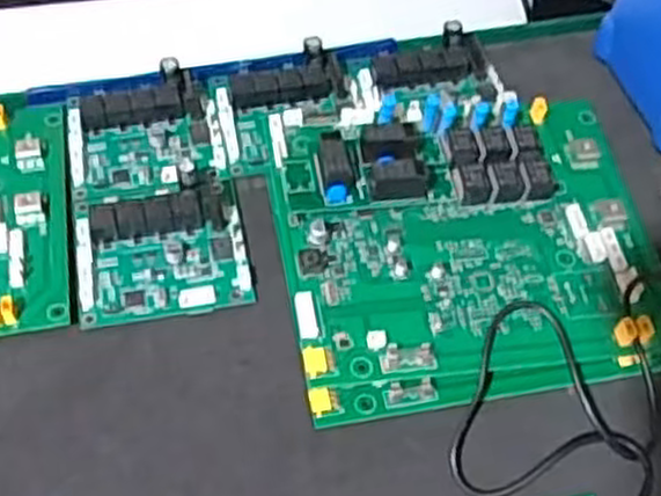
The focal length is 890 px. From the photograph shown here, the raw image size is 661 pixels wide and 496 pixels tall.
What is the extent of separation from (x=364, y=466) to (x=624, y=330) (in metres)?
0.148

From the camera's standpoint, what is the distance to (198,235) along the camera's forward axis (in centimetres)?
50.9

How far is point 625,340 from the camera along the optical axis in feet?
1.488

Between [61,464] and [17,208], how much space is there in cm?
16.1

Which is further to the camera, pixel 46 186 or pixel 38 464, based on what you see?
pixel 46 186

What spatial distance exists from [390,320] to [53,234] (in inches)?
7.98

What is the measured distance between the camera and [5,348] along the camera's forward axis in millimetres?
469

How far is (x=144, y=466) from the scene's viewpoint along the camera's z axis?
0.432 meters

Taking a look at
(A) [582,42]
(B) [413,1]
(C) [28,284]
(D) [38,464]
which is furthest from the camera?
(B) [413,1]

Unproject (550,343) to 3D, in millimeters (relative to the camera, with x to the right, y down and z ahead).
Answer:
(111, 48, 453)

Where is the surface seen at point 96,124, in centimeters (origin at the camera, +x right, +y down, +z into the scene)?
(-14.8, -7.8, 56.0)

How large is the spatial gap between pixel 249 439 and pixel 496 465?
0.123m

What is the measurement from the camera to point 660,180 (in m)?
0.552

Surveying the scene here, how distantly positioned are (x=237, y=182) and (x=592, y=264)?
211 mm

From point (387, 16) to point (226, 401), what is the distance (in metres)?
0.559

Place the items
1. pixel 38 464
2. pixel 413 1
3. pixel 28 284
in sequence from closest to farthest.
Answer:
pixel 38 464 < pixel 28 284 < pixel 413 1

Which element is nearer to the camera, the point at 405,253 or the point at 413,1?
the point at 405,253

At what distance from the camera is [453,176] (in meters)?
0.493

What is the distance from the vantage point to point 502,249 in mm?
481

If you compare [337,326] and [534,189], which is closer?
[337,326]

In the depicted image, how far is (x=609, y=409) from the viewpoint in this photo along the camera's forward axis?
45.3cm

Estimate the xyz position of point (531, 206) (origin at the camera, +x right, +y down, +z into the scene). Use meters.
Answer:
(0.112, -0.023, 0.499)

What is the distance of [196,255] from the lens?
1.649ft
